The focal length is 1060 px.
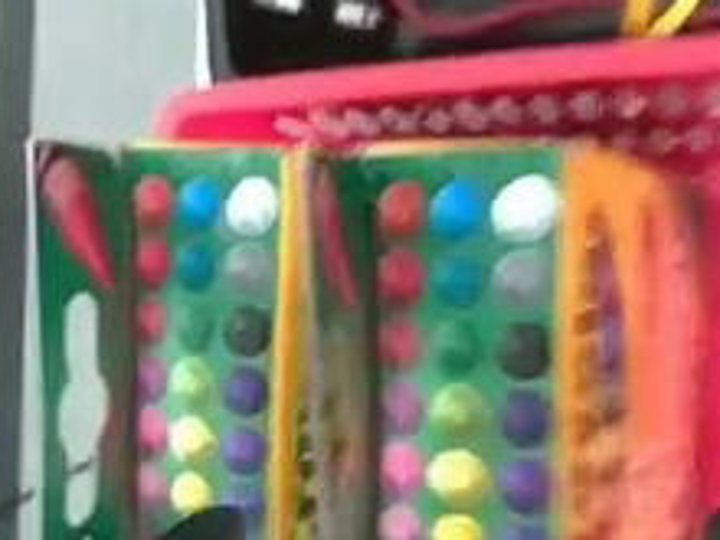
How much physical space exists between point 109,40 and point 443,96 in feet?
4.628

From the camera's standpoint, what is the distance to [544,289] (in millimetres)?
128

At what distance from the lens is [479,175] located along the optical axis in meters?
0.132

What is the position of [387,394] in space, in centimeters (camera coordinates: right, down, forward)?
(0.4, 1.6, 13.5)

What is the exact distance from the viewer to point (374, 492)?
0.135m

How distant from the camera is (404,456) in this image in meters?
0.134

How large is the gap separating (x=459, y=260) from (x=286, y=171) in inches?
0.95

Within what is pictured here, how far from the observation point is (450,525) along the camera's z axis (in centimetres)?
13.2

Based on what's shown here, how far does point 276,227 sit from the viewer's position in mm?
134

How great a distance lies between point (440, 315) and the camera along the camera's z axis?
133 mm

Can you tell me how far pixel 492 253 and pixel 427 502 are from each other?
0.107 feet

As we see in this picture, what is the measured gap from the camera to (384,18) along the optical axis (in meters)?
0.229

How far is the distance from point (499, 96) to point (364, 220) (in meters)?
0.046

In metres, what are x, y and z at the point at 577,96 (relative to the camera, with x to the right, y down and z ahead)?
(0.034, -0.027, 0.168)

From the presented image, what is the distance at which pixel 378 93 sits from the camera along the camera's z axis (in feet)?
0.577

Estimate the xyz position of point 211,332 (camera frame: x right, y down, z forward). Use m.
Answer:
(-0.019, 0.008, 0.138)
